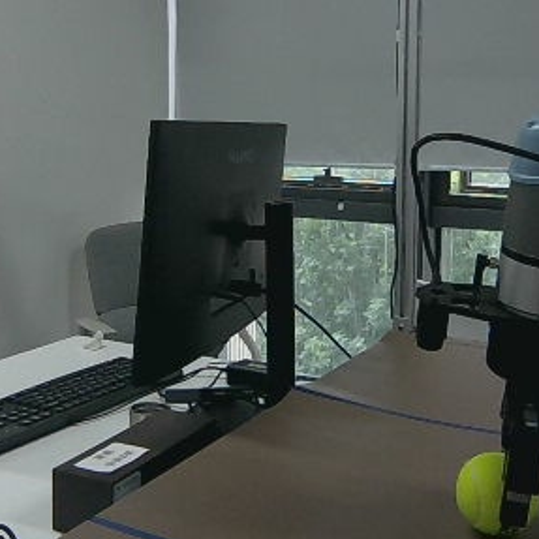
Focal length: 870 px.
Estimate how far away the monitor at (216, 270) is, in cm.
120.5
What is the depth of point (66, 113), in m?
2.536
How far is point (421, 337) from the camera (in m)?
0.704
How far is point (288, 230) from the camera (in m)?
1.237
